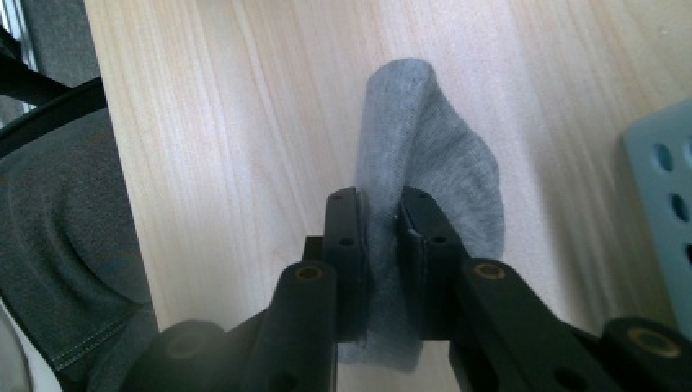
Operator: Distance of the blue basket located at 665,214 from the lens? Measure in m. No need to be exact.
Robot: roughly 0.11 metres
Operator: Is point 382,244 at a shallower depth than the table located at 247,123? (Y/N)
Robot: Y
Operator: Who's farther from the camera here, point 496,198 or point 48,64?
Robot: point 48,64
Operator: How far off is the grey sock located at 425,164 from whoever took this picture? Measure in m. No need to be exact.
Robot: roughly 0.12 metres
Operator: I want the one farther from the camera, point 660,232 or point 673,345.
Robot: point 660,232
Operator: Tell me which of point 457,134 and point 273,67 is more distant from the lens.
Robot: point 273,67
